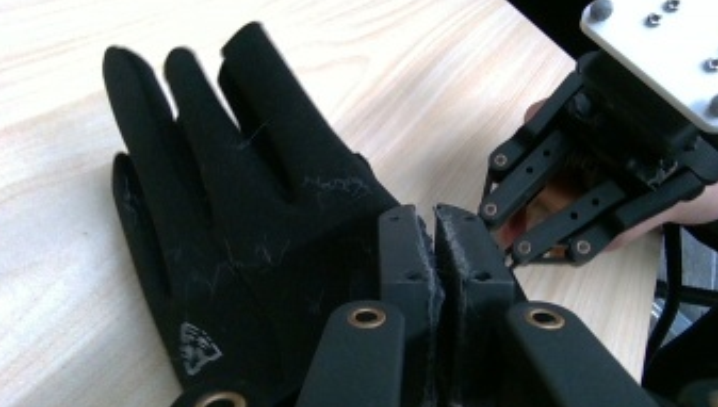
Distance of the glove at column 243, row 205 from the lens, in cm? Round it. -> Maybe 14 cm.
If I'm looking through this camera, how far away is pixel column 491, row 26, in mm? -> The camera is 385 mm from pixel column 491, row 26.
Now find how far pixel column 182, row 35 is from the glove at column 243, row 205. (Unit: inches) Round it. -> Around 5 in, point to point.
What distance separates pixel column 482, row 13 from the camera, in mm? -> 388 mm from the camera.
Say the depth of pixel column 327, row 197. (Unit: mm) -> Around 136 mm.
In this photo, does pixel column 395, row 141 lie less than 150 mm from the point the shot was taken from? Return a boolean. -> False
